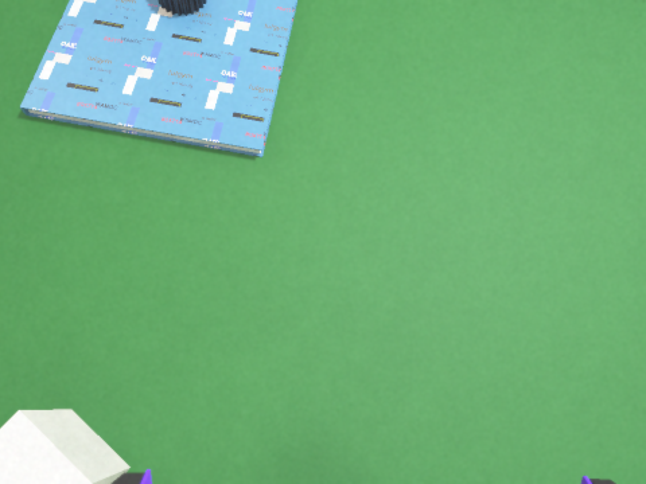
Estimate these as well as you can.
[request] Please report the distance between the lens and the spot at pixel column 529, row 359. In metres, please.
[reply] 0.27 metres.
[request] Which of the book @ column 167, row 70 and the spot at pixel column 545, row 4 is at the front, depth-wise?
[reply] The book @ column 167, row 70 sits closer.
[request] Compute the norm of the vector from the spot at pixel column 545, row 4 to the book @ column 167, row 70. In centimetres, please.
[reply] The distance is about 30 centimetres.
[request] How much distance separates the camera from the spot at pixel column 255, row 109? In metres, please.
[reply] The camera is 0.30 metres from the spot at pixel column 255, row 109.
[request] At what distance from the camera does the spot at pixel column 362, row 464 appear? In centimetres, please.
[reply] Around 24 centimetres.
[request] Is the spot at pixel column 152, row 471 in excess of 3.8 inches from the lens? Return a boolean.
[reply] true
